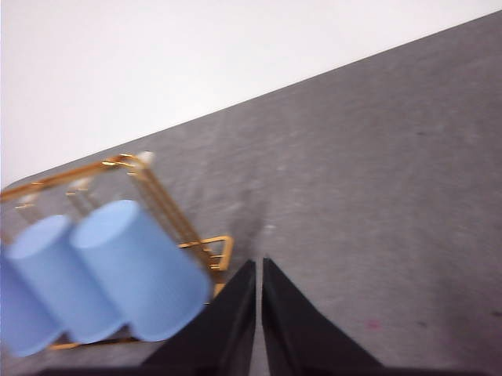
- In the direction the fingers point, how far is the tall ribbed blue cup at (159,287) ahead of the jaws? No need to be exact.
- For the fingertips to be even with the tall ribbed blue cup at (159,287), the arm must advance 14 cm.
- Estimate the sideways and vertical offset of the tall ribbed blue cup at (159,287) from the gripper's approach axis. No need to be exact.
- In the end effector's frame, pointing the fingers straight at the tall ribbed blue cup at (159,287) calls for a shift of 8 cm to the left and 11 cm down.
